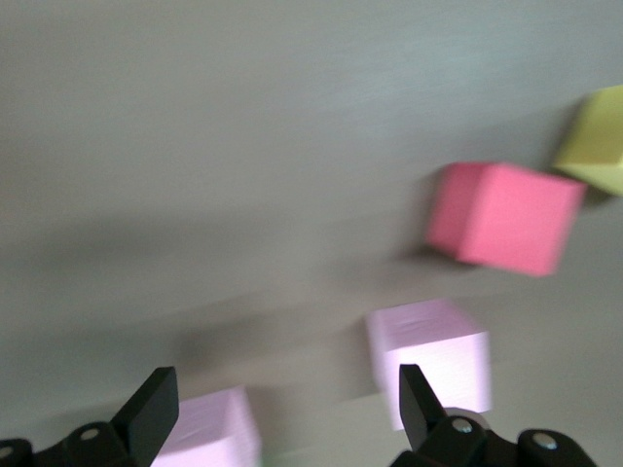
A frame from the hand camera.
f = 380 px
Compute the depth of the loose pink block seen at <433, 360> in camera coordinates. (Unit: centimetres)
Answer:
24.5 centimetres
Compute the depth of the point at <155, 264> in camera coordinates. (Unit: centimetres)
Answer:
27.6 centimetres
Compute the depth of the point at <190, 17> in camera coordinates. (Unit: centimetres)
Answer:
24.7 centimetres
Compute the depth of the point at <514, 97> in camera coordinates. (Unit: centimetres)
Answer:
27.7 centimetres
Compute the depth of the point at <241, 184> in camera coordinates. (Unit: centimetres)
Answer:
27.1 centimetres
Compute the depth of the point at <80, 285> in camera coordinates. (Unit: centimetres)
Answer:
27.5 centimetres
